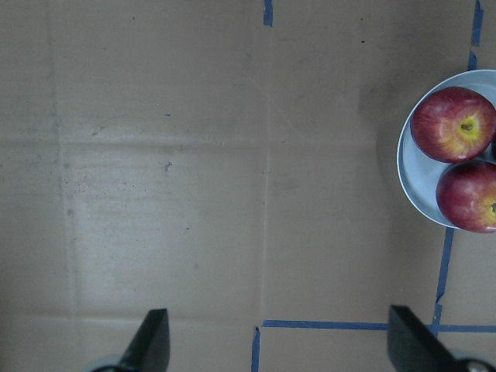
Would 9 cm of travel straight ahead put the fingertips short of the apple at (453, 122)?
Yes
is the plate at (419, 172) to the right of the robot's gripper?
Yes
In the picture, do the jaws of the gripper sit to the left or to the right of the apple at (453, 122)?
Left
